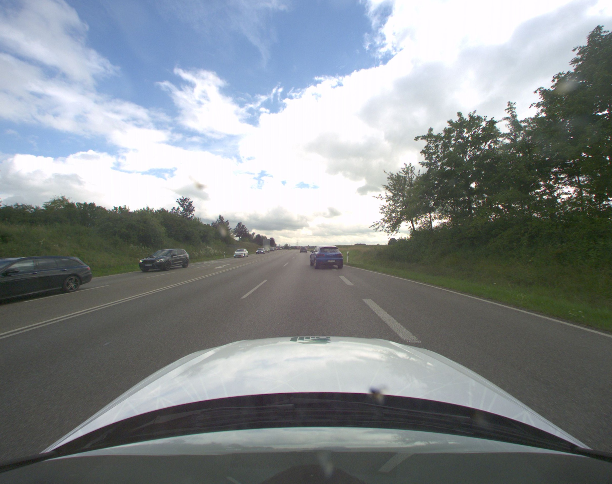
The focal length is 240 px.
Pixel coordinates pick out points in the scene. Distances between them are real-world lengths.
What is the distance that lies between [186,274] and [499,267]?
1681 centimetres

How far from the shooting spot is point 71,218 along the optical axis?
1072 inches

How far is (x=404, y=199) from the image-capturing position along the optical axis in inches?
798

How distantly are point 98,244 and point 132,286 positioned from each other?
16748 mm

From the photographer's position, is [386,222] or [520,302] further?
[386,222]

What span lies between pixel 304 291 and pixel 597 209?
13.4 meters

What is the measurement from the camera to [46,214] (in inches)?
974

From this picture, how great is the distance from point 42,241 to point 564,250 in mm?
30750

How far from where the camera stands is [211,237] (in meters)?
48.8

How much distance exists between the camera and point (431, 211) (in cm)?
1839

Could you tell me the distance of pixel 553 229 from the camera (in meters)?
10.7

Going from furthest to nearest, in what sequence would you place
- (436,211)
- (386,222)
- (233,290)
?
1. (386,222)
2. (436,211)
3. (233,290)

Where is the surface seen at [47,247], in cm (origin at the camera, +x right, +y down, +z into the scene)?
(-1903, 43, 1812)

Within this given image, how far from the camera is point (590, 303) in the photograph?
271 inches

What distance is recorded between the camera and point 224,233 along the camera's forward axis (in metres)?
62.7

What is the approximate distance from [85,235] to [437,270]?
29.4 m

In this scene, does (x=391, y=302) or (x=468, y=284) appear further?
(x=468, y=284)

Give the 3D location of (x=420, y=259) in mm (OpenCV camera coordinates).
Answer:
(7985, 1184, 16930)

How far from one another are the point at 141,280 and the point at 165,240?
76.7 ft

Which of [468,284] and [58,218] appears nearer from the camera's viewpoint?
[468,284]

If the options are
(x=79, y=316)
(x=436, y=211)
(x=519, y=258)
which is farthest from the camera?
(x=436, y=211)

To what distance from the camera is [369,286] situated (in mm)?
8883

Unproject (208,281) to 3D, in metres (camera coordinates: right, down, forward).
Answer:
(-4.55, 1.83, 11.47)
